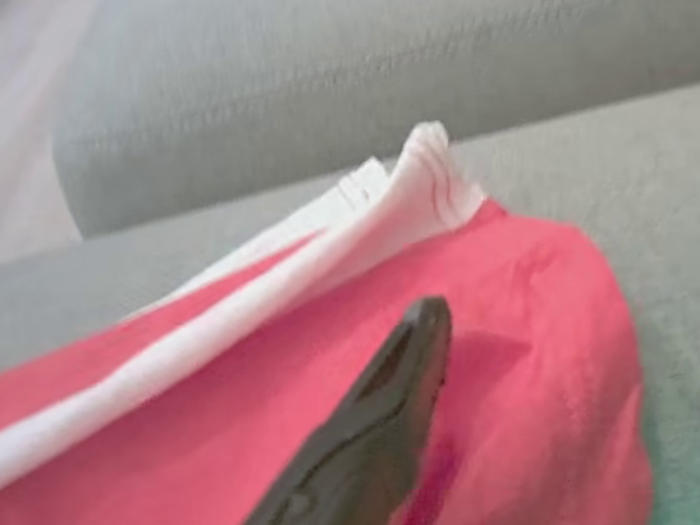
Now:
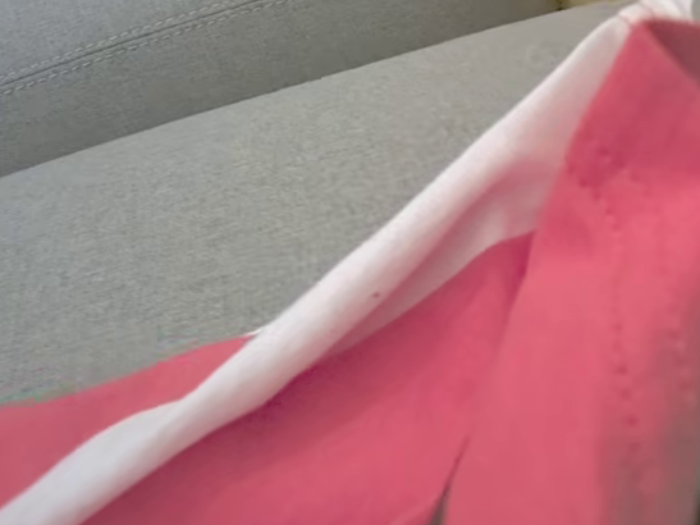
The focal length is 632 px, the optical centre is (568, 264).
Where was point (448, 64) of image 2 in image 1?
out of view
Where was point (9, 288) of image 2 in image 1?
hidden
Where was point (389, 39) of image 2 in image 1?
out of view
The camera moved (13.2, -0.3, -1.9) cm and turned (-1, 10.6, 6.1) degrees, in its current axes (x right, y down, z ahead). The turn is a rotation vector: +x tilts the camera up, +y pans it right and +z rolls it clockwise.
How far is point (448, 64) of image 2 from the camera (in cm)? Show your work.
In image 1: out of view, so can't triangulate
Depth by eye ≈ 24.9 cm
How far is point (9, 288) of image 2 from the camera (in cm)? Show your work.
In image 1: hidden, so can't triangulate
Depth by eye ≈ 18.8 cm
